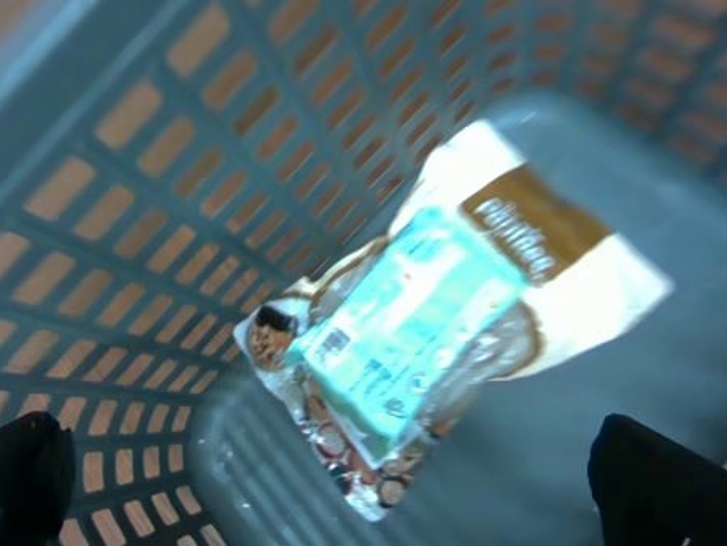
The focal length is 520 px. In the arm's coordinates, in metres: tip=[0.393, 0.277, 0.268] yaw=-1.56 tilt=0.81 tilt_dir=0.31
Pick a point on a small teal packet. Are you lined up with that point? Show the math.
Small teal packet: at (442, 284)
Going straight down, the gripper lands at: (420, 432)
Error right in the picture: about 0.017 m
Error up in the picture: about 0.076 m
Picture right, in the arm's axes = (cos(yaw), sin(yaw)) = (cos(-1.56), sin(-1.56)) = (0.011, -1.000)
Picture up, in the arm's axes = (-sin(yaw), cos(yaw)) = (1.000, 0.011)
Move = error right * picture right + error up * picture up = 0.017 * (0.011, -1.000) + 0.076 * (1.000, 0.011) = (0.076, -0.016) m
New position = tip + move = (0.393, 0.277) + (0.076, -0.016) = (0.469, 0.261) m
Distance to move = sqrt(0.076^2 + (-0.016)^2) = 0.078 m
Lined up (within 0.02 m)? 0.078 >= 0.02, so no
